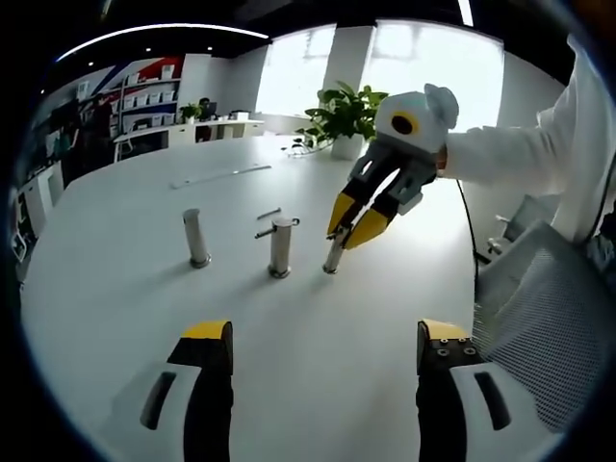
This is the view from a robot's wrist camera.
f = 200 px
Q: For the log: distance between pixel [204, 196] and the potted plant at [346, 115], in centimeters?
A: It comes to 65.1 centimeters.
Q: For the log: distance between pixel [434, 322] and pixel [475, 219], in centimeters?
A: It comes to 253.7 centimeters.
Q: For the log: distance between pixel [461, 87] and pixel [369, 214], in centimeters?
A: It comes to 263.5 centimeters.
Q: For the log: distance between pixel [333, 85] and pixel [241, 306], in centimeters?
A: It comes to 312.2 centimeters.
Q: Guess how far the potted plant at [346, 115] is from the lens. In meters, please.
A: The camera is 0.726 meters from the potted plant at [346, 115].
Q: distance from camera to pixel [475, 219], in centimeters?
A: 190.1 centimeters from the camera.
